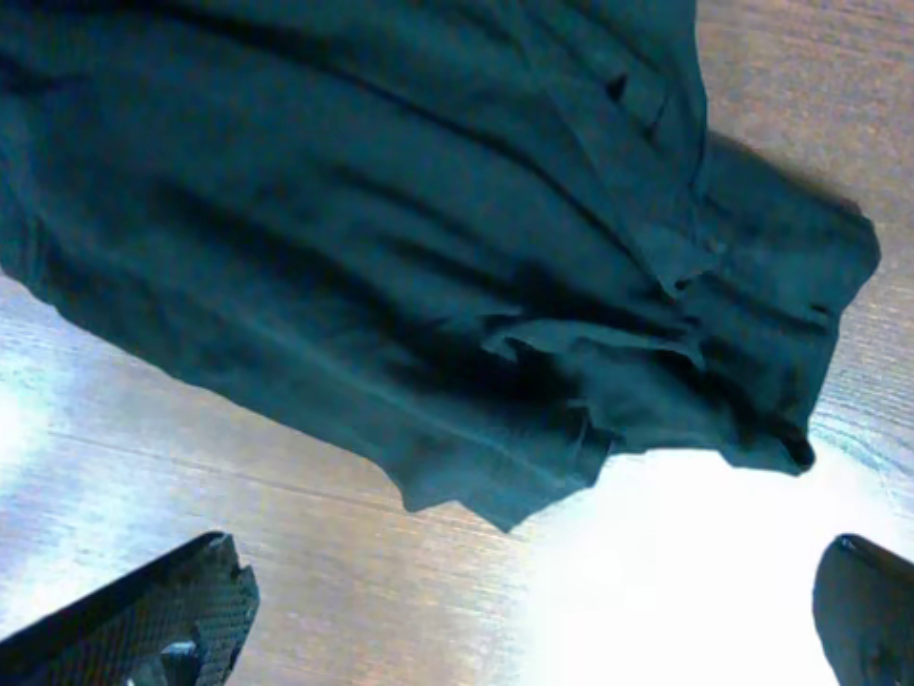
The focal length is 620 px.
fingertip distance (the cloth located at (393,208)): 0.21 m
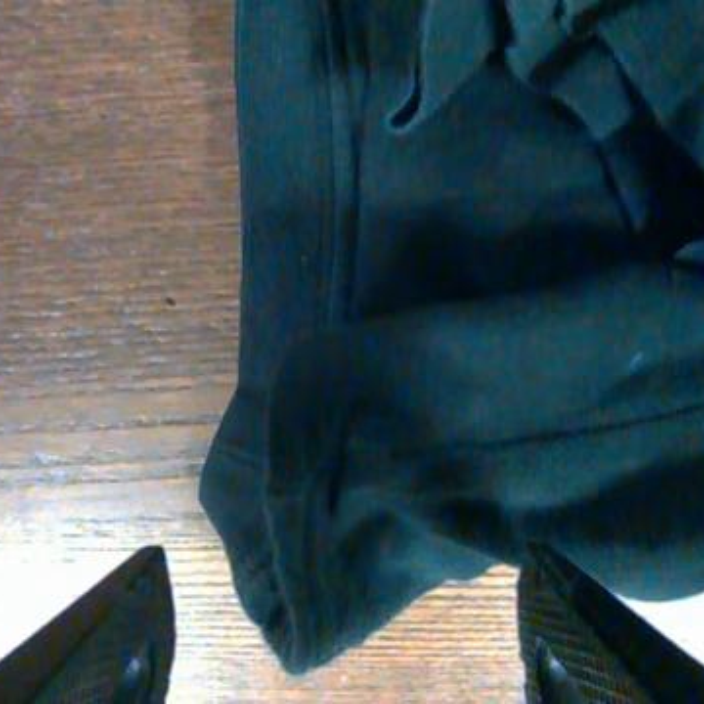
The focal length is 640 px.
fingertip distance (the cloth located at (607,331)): 0.07 m
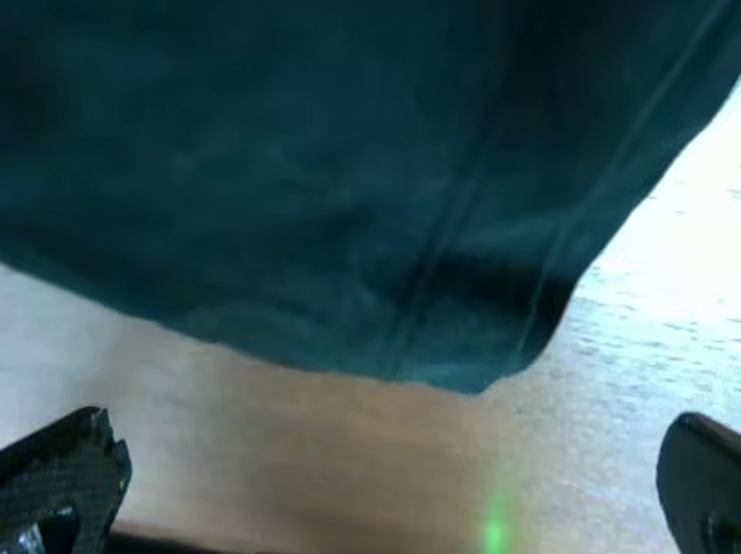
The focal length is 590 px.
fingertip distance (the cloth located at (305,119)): 0.06 m
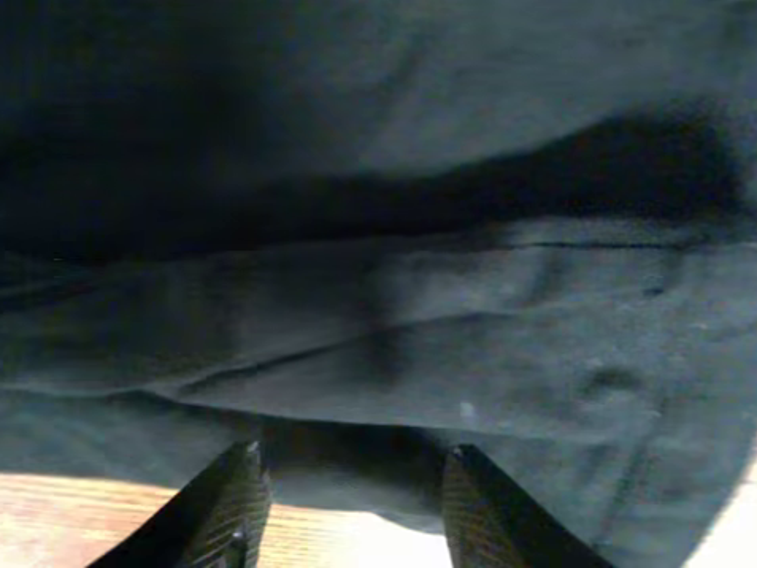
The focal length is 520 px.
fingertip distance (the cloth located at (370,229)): 0.06 m
